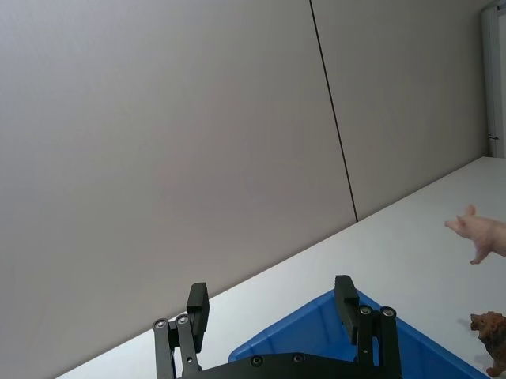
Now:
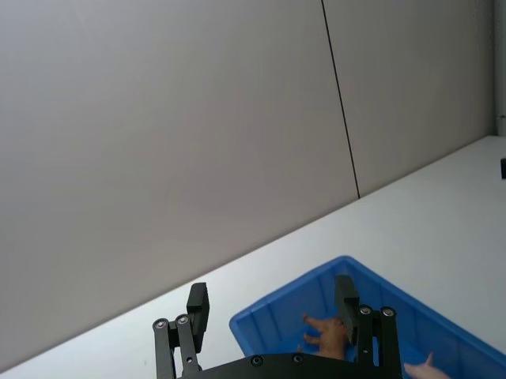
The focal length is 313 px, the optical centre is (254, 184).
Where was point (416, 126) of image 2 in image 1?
[411, 149]
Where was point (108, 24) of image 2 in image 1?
[107, 56]
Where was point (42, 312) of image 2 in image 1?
[33, 347]
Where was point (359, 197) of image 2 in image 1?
[357, 219]
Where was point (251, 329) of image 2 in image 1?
hidden
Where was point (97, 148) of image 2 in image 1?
[94, 178]
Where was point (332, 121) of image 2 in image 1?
[328, 146]
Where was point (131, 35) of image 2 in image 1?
[129, 67]
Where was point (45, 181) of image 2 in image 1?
[41, 212]
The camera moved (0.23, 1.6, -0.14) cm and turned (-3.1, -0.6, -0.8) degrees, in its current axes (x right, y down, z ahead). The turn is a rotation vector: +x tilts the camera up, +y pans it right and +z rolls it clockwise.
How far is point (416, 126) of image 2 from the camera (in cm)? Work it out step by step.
In image 1: (411, 149)
Lens distortion: small
With the camera's turn undone = (411, 149) rotated by (3.1, 0.6, 0.8) degrees = (417, 134)
Parallax in y = 134 - 126 = 8 px, too small to triangulate
Depth ≈ 70.2 cm
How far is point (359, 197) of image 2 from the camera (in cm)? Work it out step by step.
In image 1: (357, 219)
Lens distortion: small
With the camera's turn undone = (357, 219) rotated by (3.1, 0.6, 0.8) degrees = (360, 203)
Parallax in y = 203 - 197 = 6 px, too small to triangulate
Depth ≈ 69.0 cm
